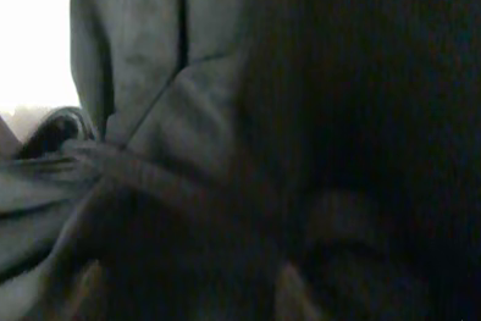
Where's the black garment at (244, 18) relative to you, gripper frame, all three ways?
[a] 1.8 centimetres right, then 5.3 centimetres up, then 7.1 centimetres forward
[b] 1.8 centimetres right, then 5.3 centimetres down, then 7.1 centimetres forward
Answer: a
